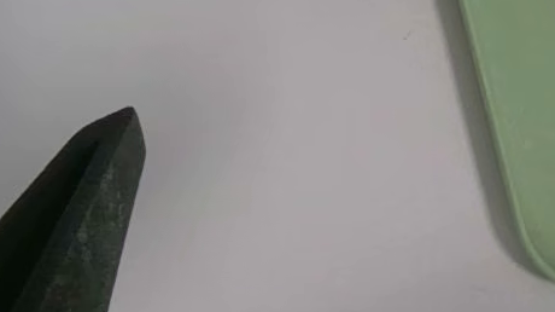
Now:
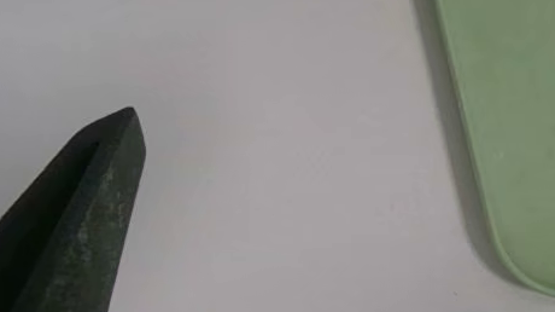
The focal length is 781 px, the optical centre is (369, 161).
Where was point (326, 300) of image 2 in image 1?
[344, 297]
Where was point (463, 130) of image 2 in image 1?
[486, 114]
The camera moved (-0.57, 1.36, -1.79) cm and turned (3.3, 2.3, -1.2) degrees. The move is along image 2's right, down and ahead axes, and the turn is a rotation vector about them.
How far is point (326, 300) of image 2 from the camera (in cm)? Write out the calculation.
Match in image 1: (344, 297)
Lens distortion: small
Corrected for the turn = (344, 297) rotated by (-3.3, -2.3, 1.2) degrees = (309, 343)
Parallax in y = 343 - 300 = 43 px
Pixels from centre = 343 - 161 = 182 px
Depth = (focal length · move down - pixels from centre · move ahead) / parallax = (781 · 1.36 - 182 · (-1.79)) / 43 = (1062.16 - (-325.78)) / 43 = 1387.94 / 43 = 32.3 cm
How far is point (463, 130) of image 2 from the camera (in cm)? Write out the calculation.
Match in image 1: (486, 114)
Lens distortion: small
Corrected for the turn = (486, 114) rotated by (-3.3, -2.3, 1.2) degrees = (454, 161)
Parallax in y = 161 - 130 = 31 px
Pixels from centre = 161 - 161 = 0 px
Depth = (focal length · move down - pixels from centre · move ahead) / parallax = (781 · 1.36 - 0 · (-1.79)) / 31 = (1062.16 - 0) / 31 = 1062.16 / 31 = 34.3 cm
